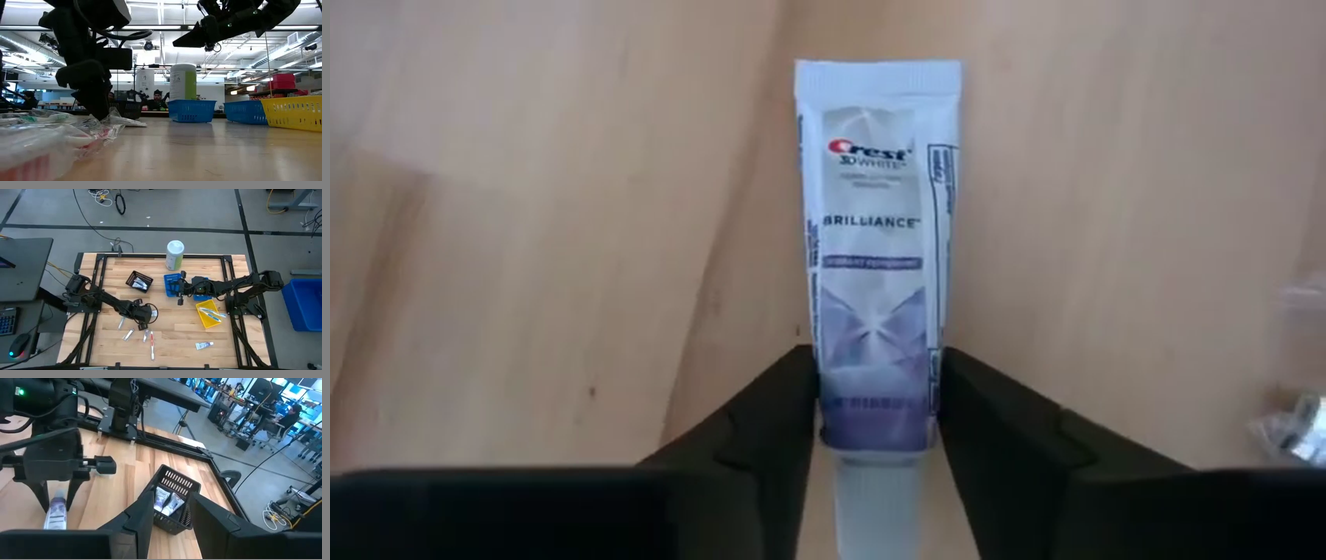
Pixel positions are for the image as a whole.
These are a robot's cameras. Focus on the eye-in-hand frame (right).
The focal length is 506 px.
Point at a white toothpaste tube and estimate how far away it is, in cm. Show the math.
Position in the image: (878, 247)
Endpoints: (810, 309), (945, 309)
Size in the image = 945 - 810 = 135 px
Real size ≈ 2.5 cm
Depth = focal length * real size / size in the image = 506 * 2.5 / 135 = 9.4 cm
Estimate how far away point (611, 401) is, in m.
0.11
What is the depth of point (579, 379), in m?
0.11
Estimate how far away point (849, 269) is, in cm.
9.3
